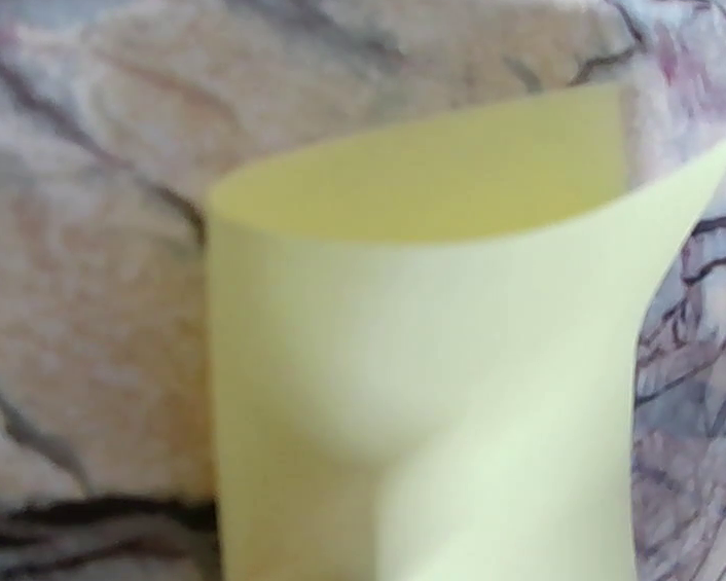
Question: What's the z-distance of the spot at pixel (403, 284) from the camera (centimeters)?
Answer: 8.3 centimeters

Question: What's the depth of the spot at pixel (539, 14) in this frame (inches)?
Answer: 3.9 inches

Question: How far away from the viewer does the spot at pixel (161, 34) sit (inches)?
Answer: 2.5 inches

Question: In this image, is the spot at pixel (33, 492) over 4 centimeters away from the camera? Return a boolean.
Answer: True

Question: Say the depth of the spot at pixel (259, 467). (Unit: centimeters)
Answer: 7.7 centimeters

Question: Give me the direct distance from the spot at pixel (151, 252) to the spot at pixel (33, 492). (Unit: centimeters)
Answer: 2.7 centimeters

